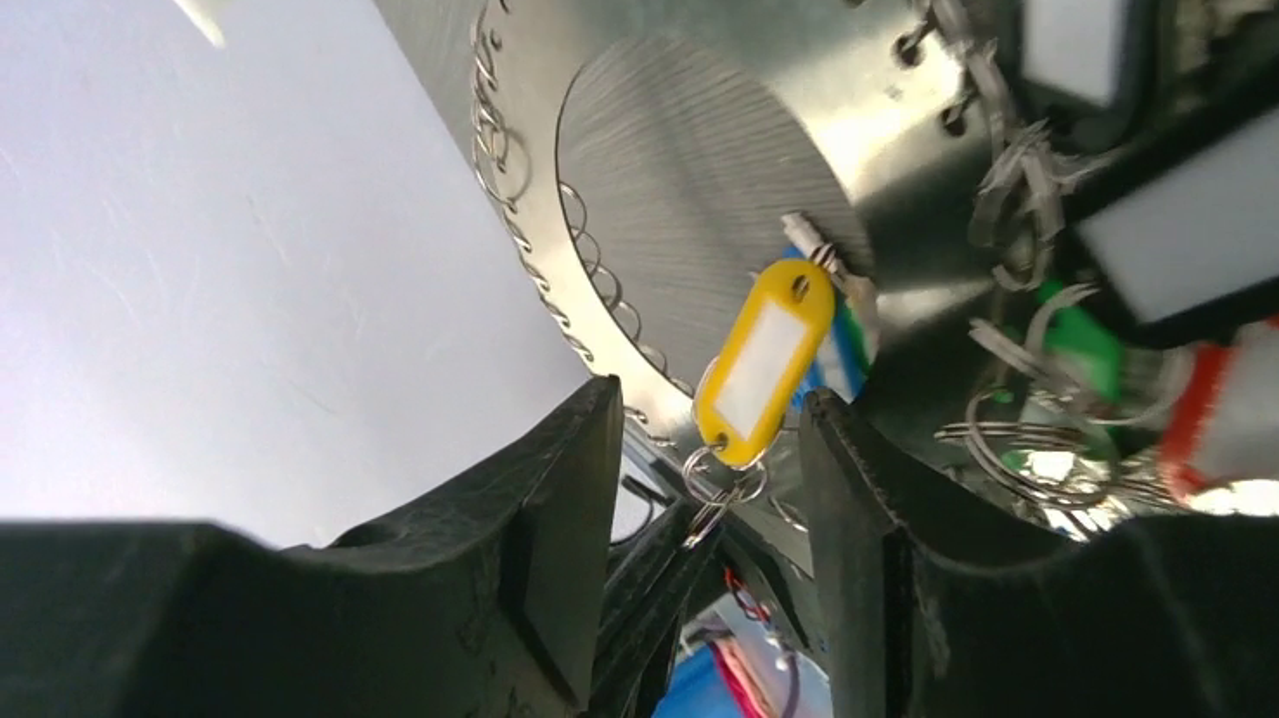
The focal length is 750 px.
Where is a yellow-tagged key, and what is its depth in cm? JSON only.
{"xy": [786, 312], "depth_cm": 15.8}
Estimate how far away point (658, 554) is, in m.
0.185
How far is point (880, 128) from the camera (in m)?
0.129
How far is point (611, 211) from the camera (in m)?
0.301
